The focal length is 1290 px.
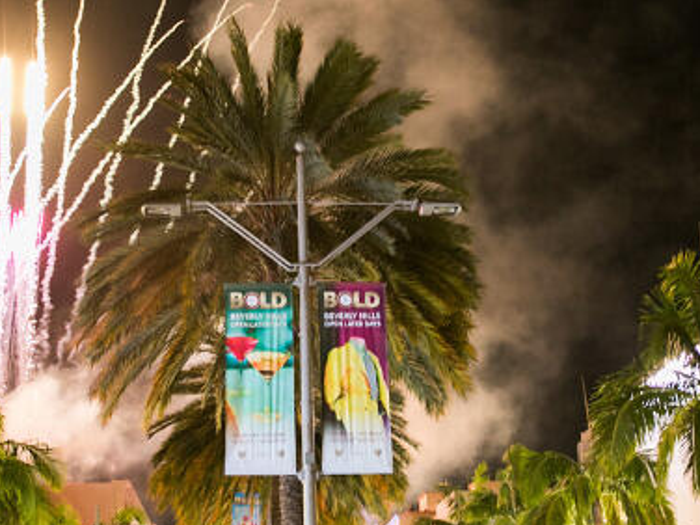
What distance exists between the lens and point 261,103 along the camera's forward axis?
78.0 ft

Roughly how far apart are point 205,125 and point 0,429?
33.9ft

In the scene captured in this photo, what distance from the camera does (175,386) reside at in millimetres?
27569

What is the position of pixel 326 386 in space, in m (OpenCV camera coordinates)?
(-0.33, 1.73, 18.04)

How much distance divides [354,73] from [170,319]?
5.94 m

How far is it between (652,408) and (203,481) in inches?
391

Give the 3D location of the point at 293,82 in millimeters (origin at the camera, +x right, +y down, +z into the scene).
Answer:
(-1042, -3257, 23502)

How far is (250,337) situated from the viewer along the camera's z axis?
58.4 feet

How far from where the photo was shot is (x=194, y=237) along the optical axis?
2440 centimetres

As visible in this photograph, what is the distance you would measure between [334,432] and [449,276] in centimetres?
697

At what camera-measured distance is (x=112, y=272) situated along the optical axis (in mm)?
24321

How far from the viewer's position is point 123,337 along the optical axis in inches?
999

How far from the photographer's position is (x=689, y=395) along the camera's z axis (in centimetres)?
2515

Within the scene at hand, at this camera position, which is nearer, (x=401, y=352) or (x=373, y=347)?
(x=373, y=347)

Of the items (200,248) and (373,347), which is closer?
(373,347)

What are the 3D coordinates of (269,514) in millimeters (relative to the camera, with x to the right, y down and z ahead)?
(-1865, 5779, 29456)

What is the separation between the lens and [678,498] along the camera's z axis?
4564 cm

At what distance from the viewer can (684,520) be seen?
4446cm

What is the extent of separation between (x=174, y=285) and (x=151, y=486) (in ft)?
22.9

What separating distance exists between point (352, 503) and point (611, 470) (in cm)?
1011

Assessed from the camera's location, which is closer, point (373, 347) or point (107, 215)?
point (373, 347)
